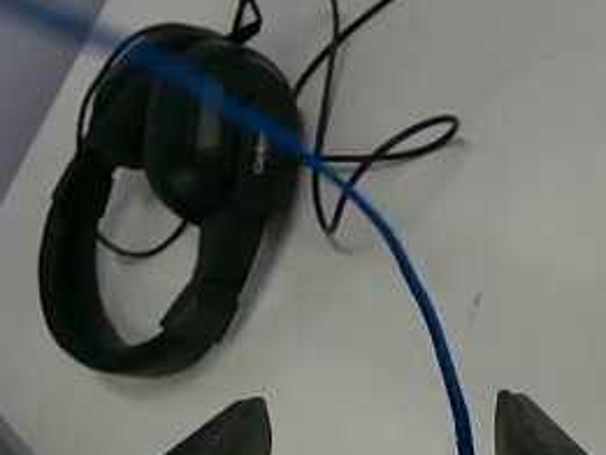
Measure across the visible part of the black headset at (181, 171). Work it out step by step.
Actual size: about 16.9 cm
Edges: (107, 371), (230, 41)
Size in the image = sqrt((230 - 107)^2 + (371 - 41)^2) = 352 px
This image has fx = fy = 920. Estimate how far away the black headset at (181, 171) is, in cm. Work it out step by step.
Depth = focal length * actual size / size in the image = 920 * 16.9 / 352 = 44.2 cm
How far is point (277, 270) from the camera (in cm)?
44.1
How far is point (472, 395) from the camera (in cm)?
34.8
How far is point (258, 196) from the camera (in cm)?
41.6
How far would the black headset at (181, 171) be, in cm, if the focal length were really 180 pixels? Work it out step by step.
Depth = focal length * actual size / size in the image = 180 * 16.9 / 352 = 8.6 cm
